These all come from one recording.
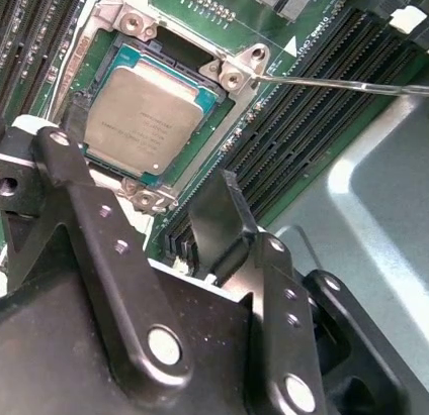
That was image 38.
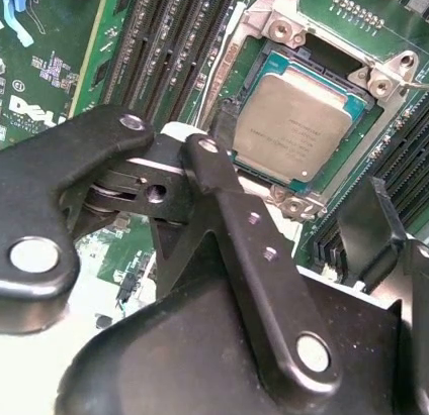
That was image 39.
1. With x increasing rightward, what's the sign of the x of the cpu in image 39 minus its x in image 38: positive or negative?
positive
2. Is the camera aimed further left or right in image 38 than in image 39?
right
